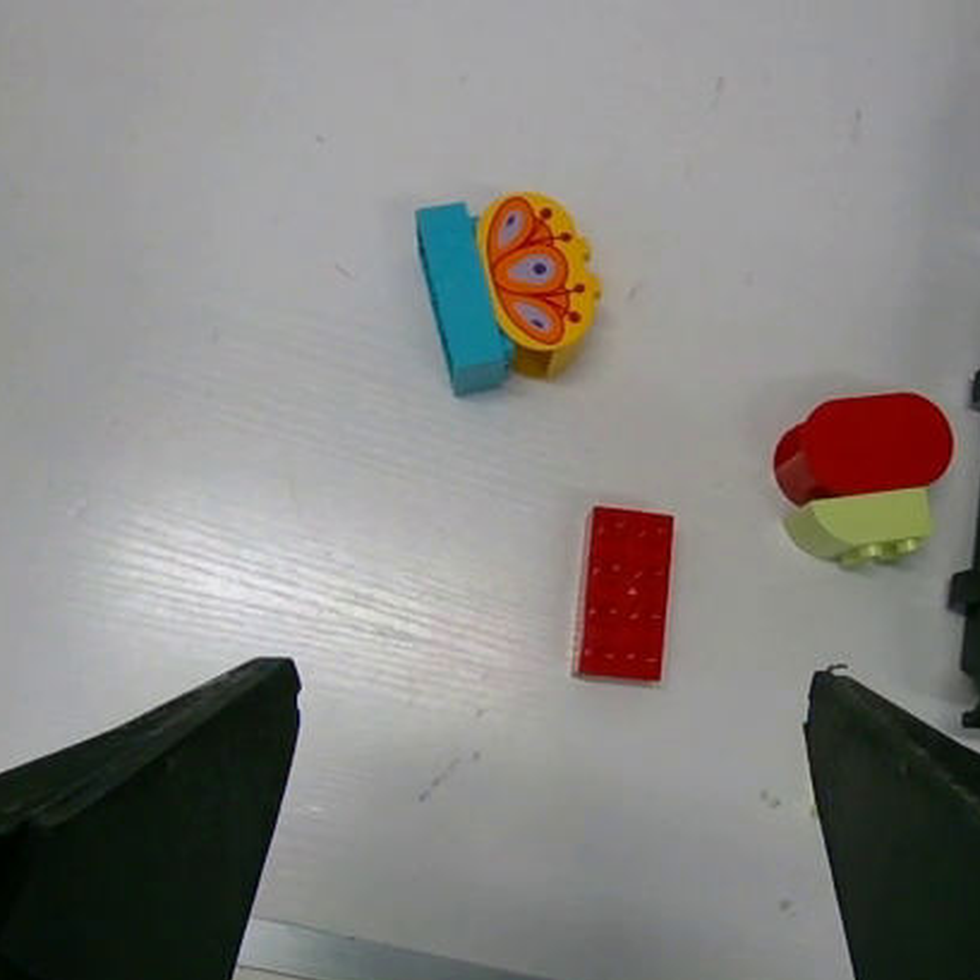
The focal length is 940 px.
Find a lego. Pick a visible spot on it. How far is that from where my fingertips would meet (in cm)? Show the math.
Where the fingertips would meet: at (546, 689), depth ~ 14.9 cm
Lego: at (624, 585), depth ~ 35.1 cm
Forward = object depth - fingertip depth = 35.1 - 14.9 = 20.2 cm
Right of the fingertips ~ 2.1 cm
Down from the fingertips ~ -1.6 cm
Straight-line distance = sqrt(forward**2 + right**2 + down**2) = sqrt(20.2**2 + 2.1**2 + (-1.6)**2) = 20.4 cm
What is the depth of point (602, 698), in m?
0.363
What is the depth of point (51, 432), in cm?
34.7
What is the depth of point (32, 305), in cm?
35.2
